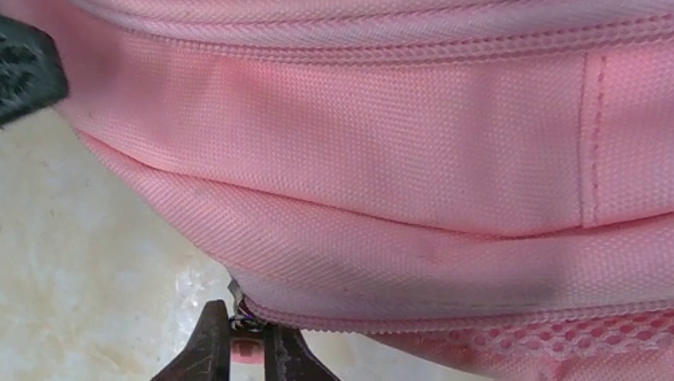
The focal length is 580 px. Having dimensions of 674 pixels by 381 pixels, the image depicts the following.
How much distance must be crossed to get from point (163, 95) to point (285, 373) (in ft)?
0.190

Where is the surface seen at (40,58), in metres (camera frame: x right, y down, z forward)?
(-0.050, -0.022, 0.094)

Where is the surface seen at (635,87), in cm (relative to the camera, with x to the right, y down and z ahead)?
(4.6, -1.6, 9.8)

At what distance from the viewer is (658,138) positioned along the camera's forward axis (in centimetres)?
9.9

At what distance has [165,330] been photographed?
21.4 cm

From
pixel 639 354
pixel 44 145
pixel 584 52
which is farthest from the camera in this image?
pixel 44 145

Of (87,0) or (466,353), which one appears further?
(466,353)

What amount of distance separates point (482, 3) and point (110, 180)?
0.172 meters

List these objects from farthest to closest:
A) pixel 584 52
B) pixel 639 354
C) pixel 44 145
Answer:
pixel 44 145
pixel 639 354
pixel 584 52

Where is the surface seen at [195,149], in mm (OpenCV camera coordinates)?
(-27, -8, 110)

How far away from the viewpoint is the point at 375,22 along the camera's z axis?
0.098m

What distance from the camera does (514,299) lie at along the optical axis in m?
0.111

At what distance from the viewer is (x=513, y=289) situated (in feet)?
0.358

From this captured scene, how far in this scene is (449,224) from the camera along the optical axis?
109 mm

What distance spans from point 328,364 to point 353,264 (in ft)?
0.323

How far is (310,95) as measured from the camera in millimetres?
107

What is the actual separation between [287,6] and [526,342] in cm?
8.6

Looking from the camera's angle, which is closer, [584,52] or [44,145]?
[584,52]

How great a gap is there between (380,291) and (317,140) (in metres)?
0.031

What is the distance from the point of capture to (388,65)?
10.2 cm

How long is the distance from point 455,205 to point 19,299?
208mm

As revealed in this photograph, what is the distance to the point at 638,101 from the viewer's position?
0.098 meters
